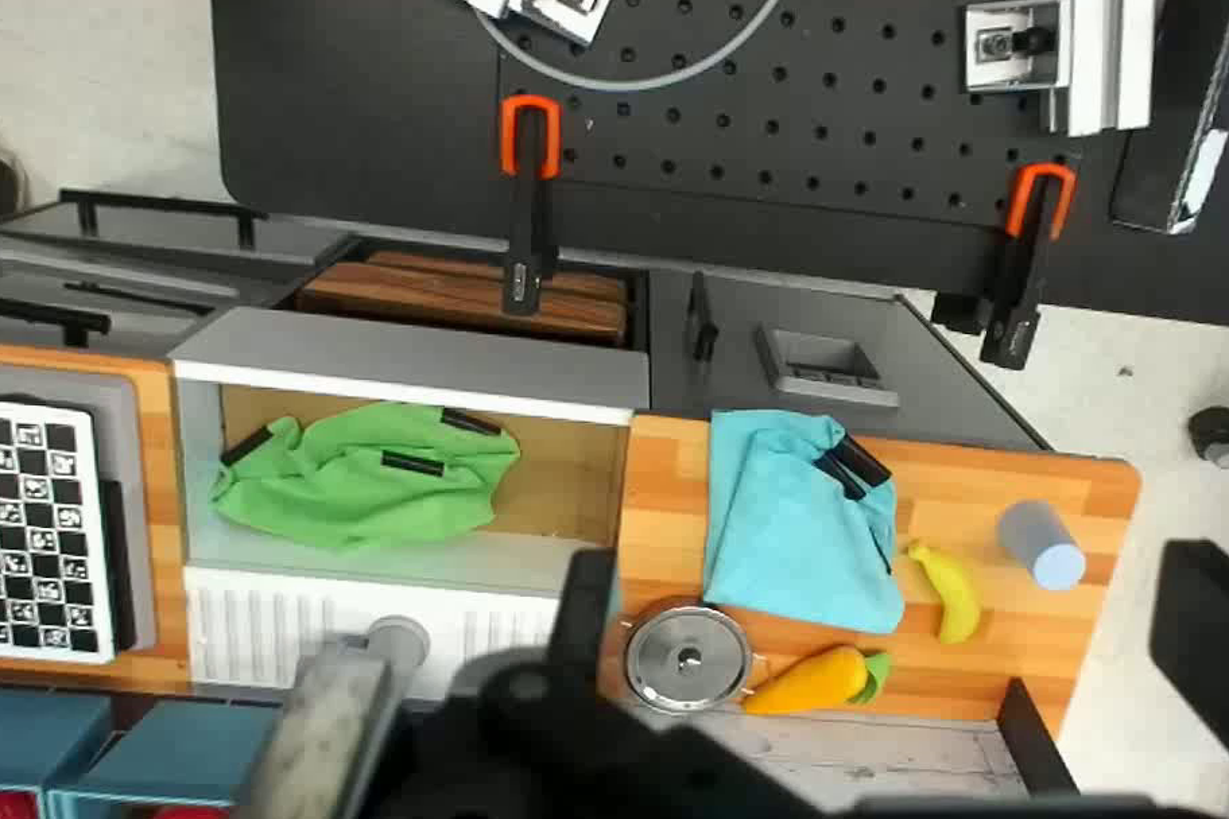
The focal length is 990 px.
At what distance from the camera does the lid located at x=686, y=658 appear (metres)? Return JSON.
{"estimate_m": 0.790}
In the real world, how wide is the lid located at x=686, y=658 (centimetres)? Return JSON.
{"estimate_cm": 10.0}
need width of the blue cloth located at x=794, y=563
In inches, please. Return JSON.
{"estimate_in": 5.5}
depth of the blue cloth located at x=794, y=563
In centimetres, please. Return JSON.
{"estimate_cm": 75.8}
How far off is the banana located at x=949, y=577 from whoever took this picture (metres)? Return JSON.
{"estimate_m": 0.747}
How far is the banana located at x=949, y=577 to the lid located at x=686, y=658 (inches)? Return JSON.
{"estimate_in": 8.5}
